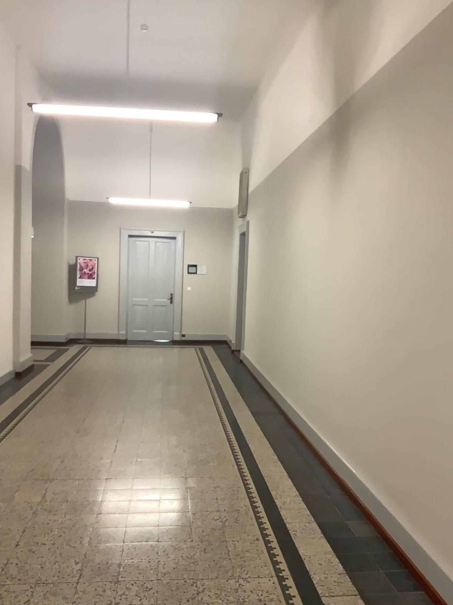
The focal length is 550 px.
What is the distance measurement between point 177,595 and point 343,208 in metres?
3.05

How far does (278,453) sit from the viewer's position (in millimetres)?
4907

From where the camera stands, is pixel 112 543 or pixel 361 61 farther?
pixel 361 61

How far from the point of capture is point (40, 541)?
3.17 m

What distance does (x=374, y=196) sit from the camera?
3798 mm

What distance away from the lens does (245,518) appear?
3.56 m

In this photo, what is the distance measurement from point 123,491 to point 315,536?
138 cm

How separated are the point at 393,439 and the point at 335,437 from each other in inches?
46.3

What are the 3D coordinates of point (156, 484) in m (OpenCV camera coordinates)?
(-0.51, 1.33, 4.06)

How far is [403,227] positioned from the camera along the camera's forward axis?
131 inches

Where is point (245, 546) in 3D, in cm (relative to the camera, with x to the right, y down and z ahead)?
(11, 140, 319)

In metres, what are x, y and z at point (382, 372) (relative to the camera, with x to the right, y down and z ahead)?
(1.01, 0.45, 3.56)

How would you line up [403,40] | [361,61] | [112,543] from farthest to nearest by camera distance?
[361,61], [403,40], [112,543]

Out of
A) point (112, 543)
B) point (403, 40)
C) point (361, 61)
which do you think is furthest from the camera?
point (361, 61)

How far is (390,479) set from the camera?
337 cm

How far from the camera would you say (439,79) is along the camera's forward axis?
290 centimetres

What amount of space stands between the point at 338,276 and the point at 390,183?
1171mm

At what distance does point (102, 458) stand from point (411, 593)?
104 inches

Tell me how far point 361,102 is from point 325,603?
3.29 meters

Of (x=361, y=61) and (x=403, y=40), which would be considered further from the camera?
(x=361, y=61)

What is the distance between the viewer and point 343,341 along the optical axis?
14.3 ft

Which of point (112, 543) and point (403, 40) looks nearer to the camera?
point (112, 543)

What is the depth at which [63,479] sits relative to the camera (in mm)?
4081
